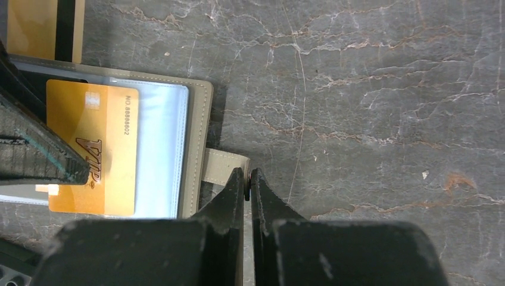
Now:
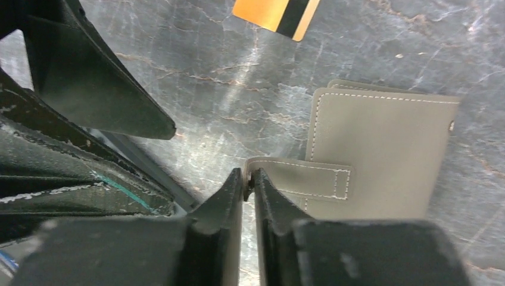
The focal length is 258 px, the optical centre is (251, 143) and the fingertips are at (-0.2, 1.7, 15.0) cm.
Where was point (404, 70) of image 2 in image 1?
[175, 64]
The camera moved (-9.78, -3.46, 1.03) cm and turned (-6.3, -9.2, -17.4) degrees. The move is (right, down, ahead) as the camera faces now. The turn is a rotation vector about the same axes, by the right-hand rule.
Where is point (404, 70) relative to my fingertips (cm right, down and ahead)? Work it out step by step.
In image 1: (175, 64)
Lens distortion: small
Without the rotation = (175, 64) rotated by (6.3, 9.2, 17.4) degrees = (247, 21)
Disparity in x = 247 − 404 = -157 px
Pixels from centre = 247 − 251 = -4 px
Depth = (focal length × move right − pixels from centre × move ahead) / disparity = (258 × (-9.78) − (-4) × 1.03) / (-157) = (-2523.24 − (-4.12)) / (-157) = -2519.12 / (-157) = 16.0 cm
Right of the camera ≈ 9.5 cm
Down from the camera ≈ -4.7 cm
Offset = (right, down, depth) − fingertips = (9.5, -4.7, 16.0) − (-0.2, 1.7, 15.0) = (9.7, -6.4, 1.0) cm
Is that point where the fingertips would close? no
